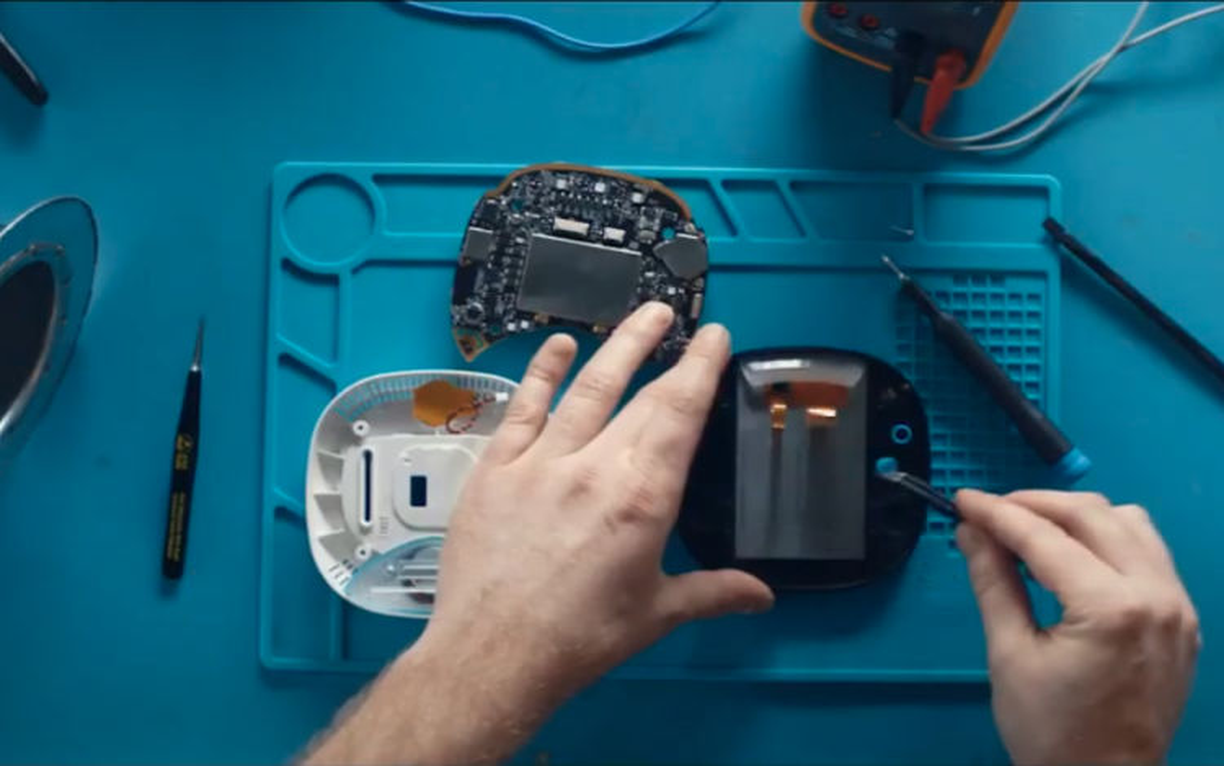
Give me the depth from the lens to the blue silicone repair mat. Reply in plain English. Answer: It's 73.3 cm away.
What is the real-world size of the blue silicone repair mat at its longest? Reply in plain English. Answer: Roughly 42.0 cm.
